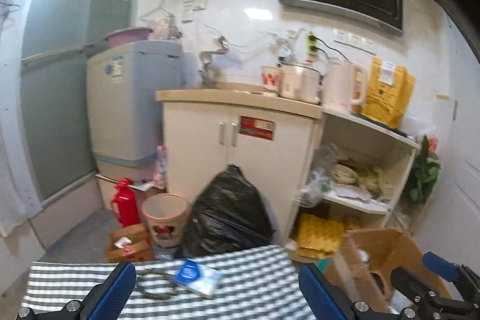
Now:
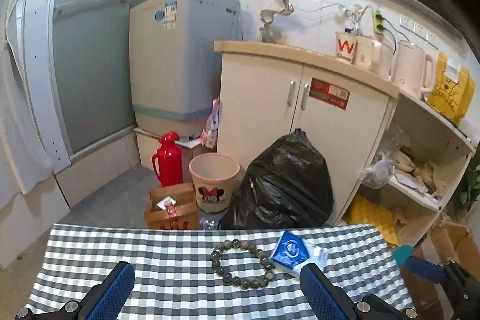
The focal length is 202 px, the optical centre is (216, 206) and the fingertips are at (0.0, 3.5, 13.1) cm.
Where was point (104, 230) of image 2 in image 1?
[77, 265]
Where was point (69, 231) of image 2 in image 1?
[46, 266]
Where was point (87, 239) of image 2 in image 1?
[64, 272]
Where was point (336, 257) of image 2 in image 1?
[233, 275]
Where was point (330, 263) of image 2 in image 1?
[226, 281]
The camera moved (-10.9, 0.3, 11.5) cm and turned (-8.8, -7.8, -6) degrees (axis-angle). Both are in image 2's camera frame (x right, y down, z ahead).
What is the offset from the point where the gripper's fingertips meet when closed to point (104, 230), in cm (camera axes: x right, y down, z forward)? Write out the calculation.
Same point in image 1: (77, 265)
Lens distortion: too large to triangulate
Depth ≈ 26.4 cm
Right of the camera ≈ -16.5 cm
Down from the camera ≈ 3.5 cm
Offset = (right, down, depth) − fingertips = (-16.5, 3.5, 26.4) − (0.0, 3.5, 13.1) = (-16.5, 0.0, 13.3) cm
Between the fingers? no
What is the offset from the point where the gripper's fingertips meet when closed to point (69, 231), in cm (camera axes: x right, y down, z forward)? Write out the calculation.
Same point in image 1: (46, 266)
Lens distortion: too large to triangulate
Depth ≈ 24.9 cm
Right of the camera ≈ -22.8 cm
Down from the camera ≈ 3.7 cm
Offset = (right, down, depth) − fingertips = (-22.8, 3.7, 24.9) − (0.0, 3.5, 13.1) = (-22.8, 0.2, 11.8) cm
Between the fingers? no
